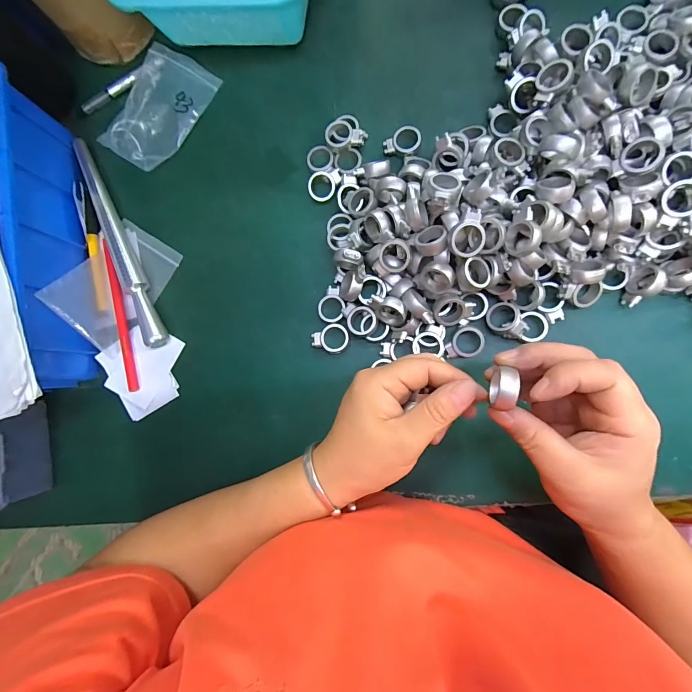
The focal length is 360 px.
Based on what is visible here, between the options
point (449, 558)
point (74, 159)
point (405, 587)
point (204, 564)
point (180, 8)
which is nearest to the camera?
point (405, 587)

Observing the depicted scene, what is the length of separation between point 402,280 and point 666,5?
32.2 centimetres

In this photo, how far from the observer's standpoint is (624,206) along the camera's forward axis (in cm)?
25.5

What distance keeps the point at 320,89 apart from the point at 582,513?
1.362 feet

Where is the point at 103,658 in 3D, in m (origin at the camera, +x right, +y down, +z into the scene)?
(-0.101, 0.130, 0.148)

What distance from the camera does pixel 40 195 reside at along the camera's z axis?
327mm

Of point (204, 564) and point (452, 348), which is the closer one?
point (204, 564)

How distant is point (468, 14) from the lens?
338 millimetres

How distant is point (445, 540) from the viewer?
22.6 cm

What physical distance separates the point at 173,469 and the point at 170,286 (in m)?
0.178

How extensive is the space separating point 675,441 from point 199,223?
0.459 metres

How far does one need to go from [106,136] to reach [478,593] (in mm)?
499

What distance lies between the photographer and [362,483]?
0.714 ft

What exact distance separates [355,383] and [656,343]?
0.257 m

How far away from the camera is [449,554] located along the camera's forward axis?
211 mm

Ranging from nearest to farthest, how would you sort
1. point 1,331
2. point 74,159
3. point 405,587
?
point 405,587 → point 1,331 → point 74,159

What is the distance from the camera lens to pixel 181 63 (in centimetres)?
36.4

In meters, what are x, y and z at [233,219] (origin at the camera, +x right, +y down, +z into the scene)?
(-0.112, -0.126, 0.353)

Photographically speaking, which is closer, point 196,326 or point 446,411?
point 446,411

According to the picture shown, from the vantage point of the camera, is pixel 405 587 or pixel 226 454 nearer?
pixel 405 587

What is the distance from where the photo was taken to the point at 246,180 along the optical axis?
353mm

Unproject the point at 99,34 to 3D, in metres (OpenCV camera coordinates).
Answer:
(-0.243, -0.308, 0.352)

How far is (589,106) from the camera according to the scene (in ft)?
0.875
